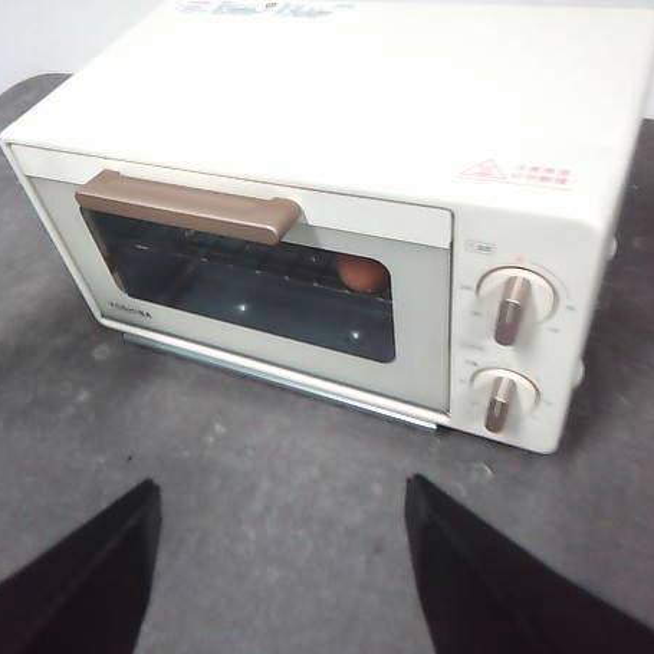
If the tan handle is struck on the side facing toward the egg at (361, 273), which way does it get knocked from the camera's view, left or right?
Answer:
left
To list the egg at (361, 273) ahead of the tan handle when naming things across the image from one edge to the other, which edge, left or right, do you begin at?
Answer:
right
